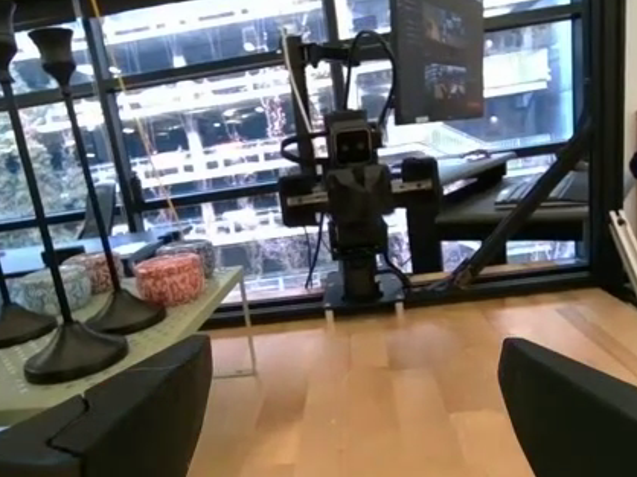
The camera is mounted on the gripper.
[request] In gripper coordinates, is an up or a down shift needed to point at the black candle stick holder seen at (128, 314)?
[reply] Down.
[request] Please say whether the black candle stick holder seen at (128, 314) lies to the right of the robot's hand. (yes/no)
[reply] No.
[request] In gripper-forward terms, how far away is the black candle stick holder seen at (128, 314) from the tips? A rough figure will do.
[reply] 28 cm.
